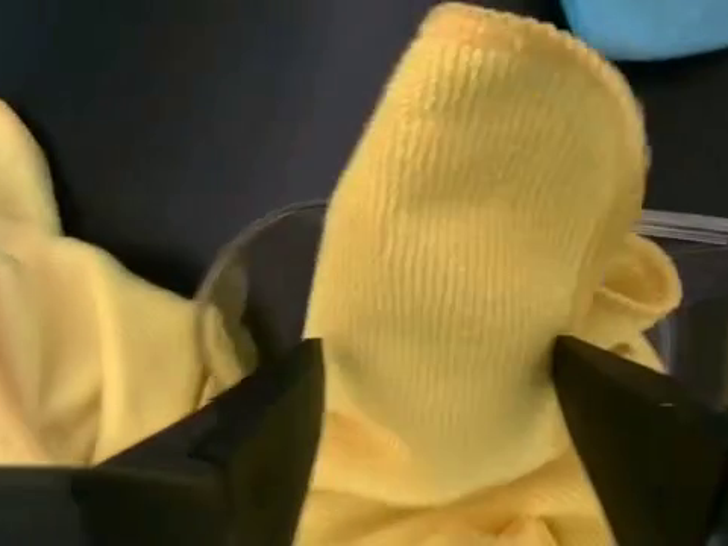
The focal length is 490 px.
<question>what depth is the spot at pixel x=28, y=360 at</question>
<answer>It's about 16.5 centimetres away.</answer>
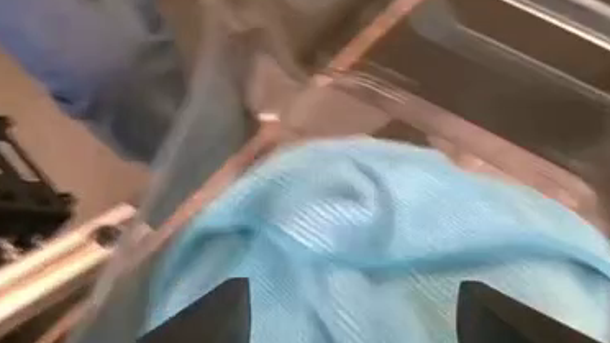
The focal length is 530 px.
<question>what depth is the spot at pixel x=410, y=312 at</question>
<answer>It's about 16.0 centimetres away.</answer>
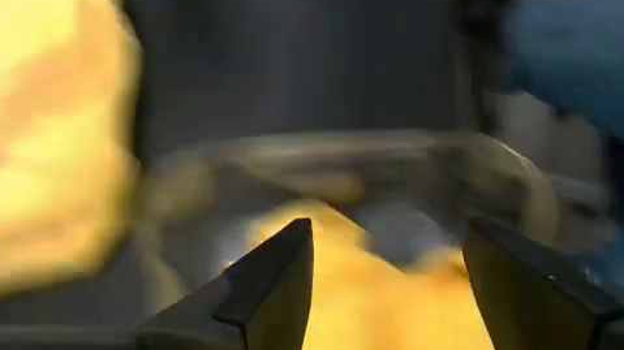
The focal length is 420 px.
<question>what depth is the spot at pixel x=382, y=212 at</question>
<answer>It's about 28.5 centimetres away.</answer>
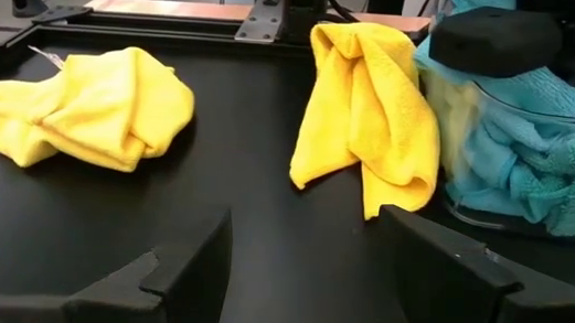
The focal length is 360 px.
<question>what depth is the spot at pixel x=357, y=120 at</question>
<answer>It's about 31.8 centimetres away.</answer>
